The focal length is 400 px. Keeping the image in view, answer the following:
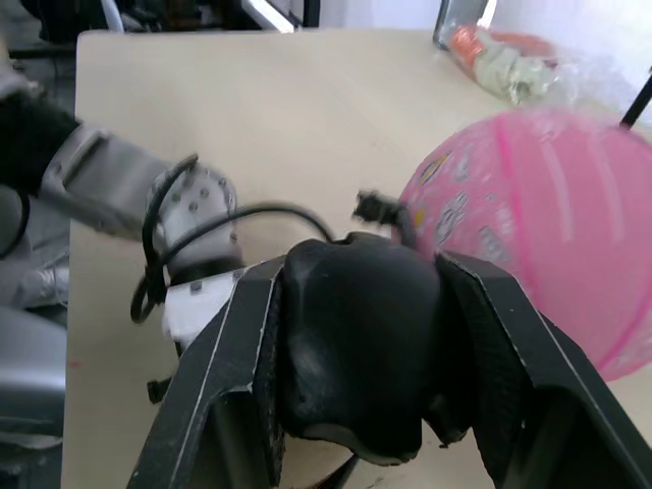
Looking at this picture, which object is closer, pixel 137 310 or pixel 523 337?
pixel 523 337

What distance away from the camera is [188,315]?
200mm

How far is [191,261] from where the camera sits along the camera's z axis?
0.231 metres

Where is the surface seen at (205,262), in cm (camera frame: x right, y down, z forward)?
(-7.1, 1.3, 23.2)

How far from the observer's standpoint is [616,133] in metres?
0.210

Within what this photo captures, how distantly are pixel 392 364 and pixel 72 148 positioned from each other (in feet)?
0.831

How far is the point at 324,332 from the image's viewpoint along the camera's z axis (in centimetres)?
6.9

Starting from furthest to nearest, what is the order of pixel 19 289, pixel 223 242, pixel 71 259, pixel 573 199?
pixel 19 289 > pixel 71 259 > pixel 223 242 > pixel 573 199

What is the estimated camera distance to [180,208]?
0.243m

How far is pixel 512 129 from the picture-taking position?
0.221 meters

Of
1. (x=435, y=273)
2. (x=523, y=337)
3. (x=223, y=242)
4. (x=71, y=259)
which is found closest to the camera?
(x=523, y=337)

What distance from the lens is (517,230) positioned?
19.6 cm

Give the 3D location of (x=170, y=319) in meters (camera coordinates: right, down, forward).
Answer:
(-0.078, 0.040, 0.198)

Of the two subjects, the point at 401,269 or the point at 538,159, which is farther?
the point at 538,159

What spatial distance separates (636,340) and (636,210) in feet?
0.227

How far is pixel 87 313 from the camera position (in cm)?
28.2

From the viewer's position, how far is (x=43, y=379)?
1.283 ft

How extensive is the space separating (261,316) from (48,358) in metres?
0.446

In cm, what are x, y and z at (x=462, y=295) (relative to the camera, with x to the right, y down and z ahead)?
(2.7, 1.1, 7.7)

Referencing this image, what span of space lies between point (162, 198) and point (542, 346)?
0.232 metres

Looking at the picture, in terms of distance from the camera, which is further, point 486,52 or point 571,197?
point 486,52

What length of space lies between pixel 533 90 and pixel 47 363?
73.4cm

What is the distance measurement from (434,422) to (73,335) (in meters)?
0.279
